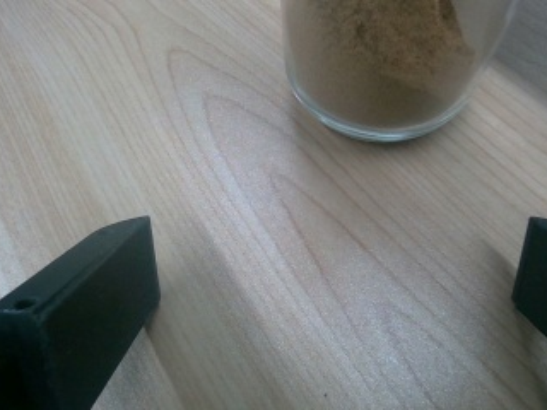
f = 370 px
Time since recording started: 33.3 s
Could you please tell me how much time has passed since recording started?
33.3 s

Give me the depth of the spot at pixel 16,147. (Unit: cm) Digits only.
12.1

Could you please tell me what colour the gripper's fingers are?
The gripper's fingers are black.

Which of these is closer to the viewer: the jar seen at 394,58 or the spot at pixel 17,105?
jar seen at 394,58

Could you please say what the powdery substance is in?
In a clear glass container

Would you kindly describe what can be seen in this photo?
A clear glass container holding a brown, powdery substance stands on a light surface with a wood-grain pattern. Two dark gripper fingers reach in from the left and right edges of the view.

